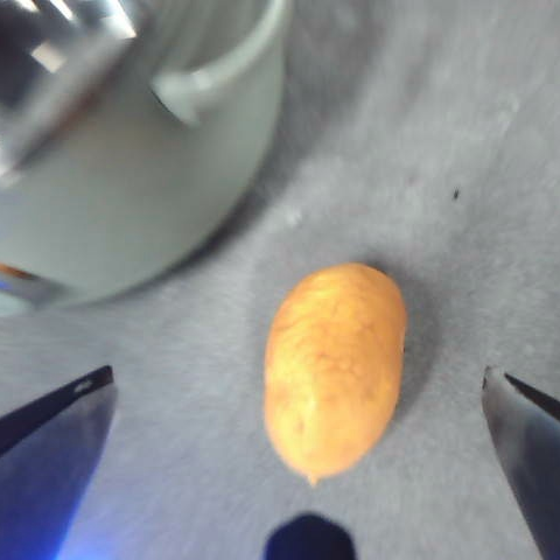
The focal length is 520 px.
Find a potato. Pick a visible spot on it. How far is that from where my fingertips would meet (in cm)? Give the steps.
Where the fingertips would meet: pixel (301, 379), depth: about 13.4 cm
Potato: pixel (334, 365), depth: about 19.7 cm
Ahead = object depth - fingertip depth = 19.7 - 13.4 = 6.3 cm
Right of the fingertips: about 1.2 cm
Down from the fingertips: about 0.7 cm
Total distance = sqrt(ahead^2 + right^2 + down^2) = sqrt(6.3^2 + 1.2^2 + 0.7^2) = 6.5 cm
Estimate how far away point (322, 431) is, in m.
0.19
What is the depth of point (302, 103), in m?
0.31
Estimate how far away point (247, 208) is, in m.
0.30
